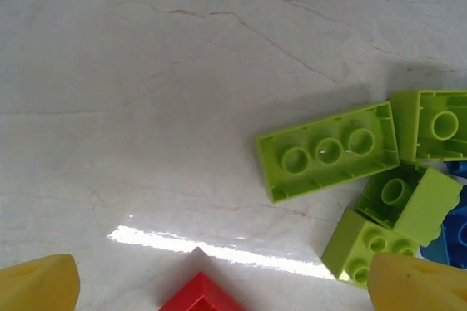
Operator: A card covers exactly one half of the image, right or left. Which half must it be if the long lime green brick at (329, 149) is showing? Return JSON.
Robot: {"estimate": "left"}
Operator: If this photo were cropped to just its right half, would most of the long lime green brick at (329, 149) survive the crop? Return JSON.
Robot: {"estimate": "yes"}
